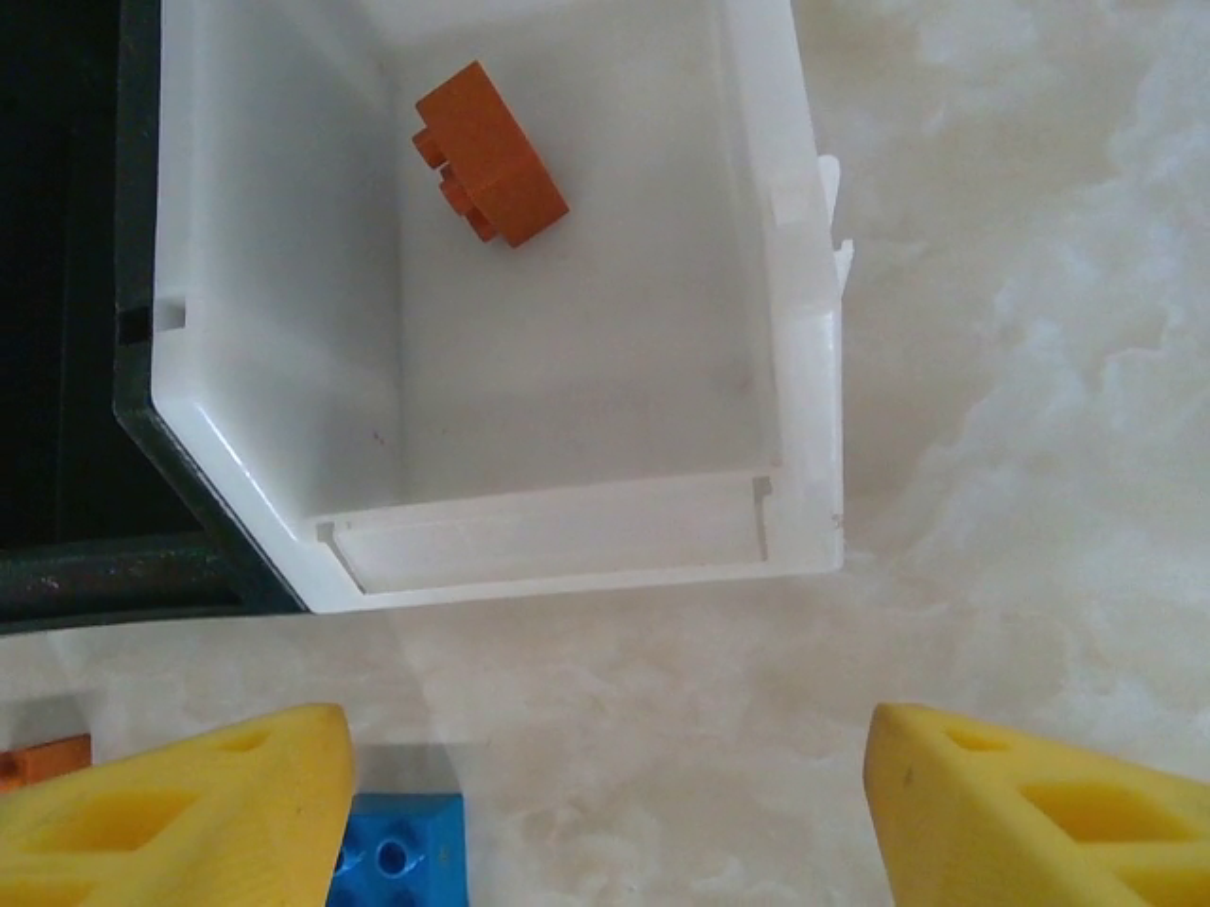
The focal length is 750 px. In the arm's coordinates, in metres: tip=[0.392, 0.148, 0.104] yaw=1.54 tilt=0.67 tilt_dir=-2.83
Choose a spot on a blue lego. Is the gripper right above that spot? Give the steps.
Blue lego: pixel (401, 858)
Where the gripper would land: (706, 670)
Gap right in the image: about -0.069 m
Gap up in the image: about -0.042 m
Image right, in the arm's axes = (cos(yaw), sin(yaw)) = (cos(1.54), sin(1.54)) = (0.031, 1.000)
Image up, in the arm's axes = (-sin(yaw), cos(yaw)) = (-1.000, 0.031)
Move = gap right * image right + gap up * image up = -0.069 * (0.031, 1.000) + (-0.042) * (-1.000, 0.031) = (0.040, -0.070) m
Target = tip + move = (0.392, 0.148) + (0.040, -0.070) = (0.432, 0.078) m
Distance to move = sqrt(0.040^2 + (-0.070)^2) = 0.081 m
Lined up (within 0.02 m)? 0.081 >= 0.02, so no
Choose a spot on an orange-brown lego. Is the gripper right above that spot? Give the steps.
Orange-brown lego: pixel (498, 184)
Where the gripper would land: (706, 670)
Gap right in the image: about -0.042 m
Gap up in the image: about 0.115 m
Image right, in the arm's axes = (cos(yaw), sin(yaw)) = (cos(1.54), sin(1.54)) = (0.031, 1.000)
Image up, in the arm's axes = (-sin(yaw), cos(yaw)) = (-1.000, 0.031)
Move = gap right * image right + gap up * image up = -0.042 * (0.031, 1.000) + 0.115 * (-1.000, 0.031) = (-0.116, -0.038) m
Target = tip + move = (0.392, 0.148) + (-0.116, -0.038) = (0.276, 0.110) m
Distance to move = sqrt((-0.116)^2 + (-0.038)^2) = 0.122 m
Lined up (within 0.02 m)? 0.122 >= 0.02, so no
